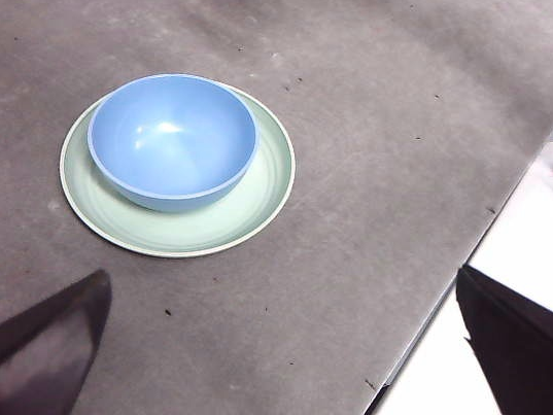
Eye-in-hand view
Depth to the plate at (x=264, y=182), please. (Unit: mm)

431mm from the camera.

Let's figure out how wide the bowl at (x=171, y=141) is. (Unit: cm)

Approximately 13.2cm.

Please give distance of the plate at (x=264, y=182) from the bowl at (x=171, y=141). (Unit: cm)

Looks like 9.7cm.

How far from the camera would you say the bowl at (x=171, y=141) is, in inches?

17.4in.

